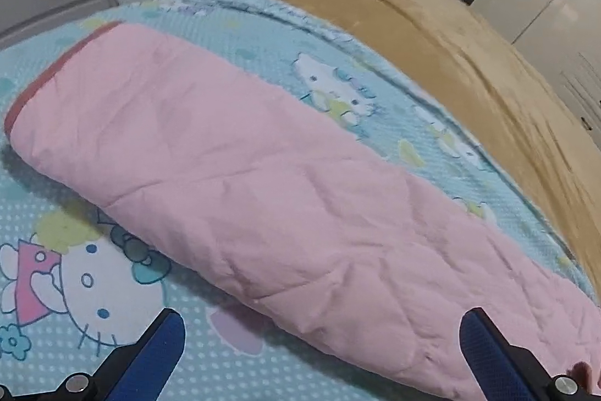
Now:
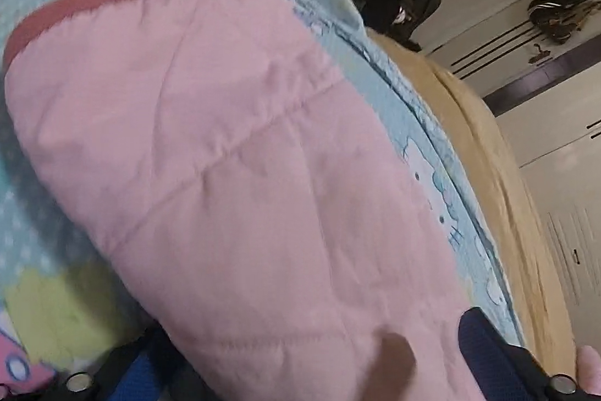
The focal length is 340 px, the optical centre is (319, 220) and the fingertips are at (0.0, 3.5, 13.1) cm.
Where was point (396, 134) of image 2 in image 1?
[283, 56]
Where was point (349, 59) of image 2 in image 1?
[234, 21]
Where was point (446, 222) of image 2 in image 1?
[360, 103]
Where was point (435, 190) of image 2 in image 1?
[340, 81]
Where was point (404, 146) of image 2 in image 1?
[293, 61]
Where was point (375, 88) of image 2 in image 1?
[258, 32]
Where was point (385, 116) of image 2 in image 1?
[268, 49]
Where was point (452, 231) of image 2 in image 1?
[370, 107]
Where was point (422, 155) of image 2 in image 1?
[319, 61]
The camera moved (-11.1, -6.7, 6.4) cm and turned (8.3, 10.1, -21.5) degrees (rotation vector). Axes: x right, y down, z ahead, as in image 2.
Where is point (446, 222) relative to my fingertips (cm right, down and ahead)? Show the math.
Match in image 1: (360, 103)
Lens distortion: small
Without the rotation = (360, 103) rotated by (-8.3, -10.1, 21.5) degrees = (330, 167)
Shift in x = 330 − 446 = -116 px
Pixels from centre = 330 − 319 = 11 px
Depth = (focal length × move right − pixels from centre × move ahead) ÷ shift = (340 × (-11.1) − 11 × 6.4) ÷ (-116) = (-3774 − 70.4) ÷ (-116) = -3844.4 ÷ (-116) = 33.1 cm
Right of the camera ≈ 13.0 cm
Down from the camera ≈ 0.2 cm
Offset = (right, down, depth) − fingertips = (13.0, 0.2, 33.1) − (0.0, 3.5, 13.1) = (13.0, -3.3, 20.0) cm
Between the fingers? no
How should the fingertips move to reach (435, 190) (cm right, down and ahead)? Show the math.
Match in image 1: (340, 81)
Lens distortion: small
Without the rotation = (340, 81) rotated by (-8.3, -10.1, 21.5) degrees = (320, 141)
Shift in x = 320 − 435 = -115 px
Pixels from centre = 320 − 319 = 1 px
Depth = (focal length × move right − pixels from centre × move ahead) ÷ shift = (340 × (-11.1) − 1 × 6.4) ÷ (-115) = (-3774 − 6.4) ÷ (-115) = -3780.4 ÷ (-115) = 32.9 cm
Right of the camera ≈ 11.7 cm
Down from the camera ≈ -3.1 cm
Offset = (right, down, depth) − fingertips = (11.7, -3.1, 32.9) − (0.0, 3.5, 13.1) = (11.7, -6.6, 19.8) cm
Between the fingers? no
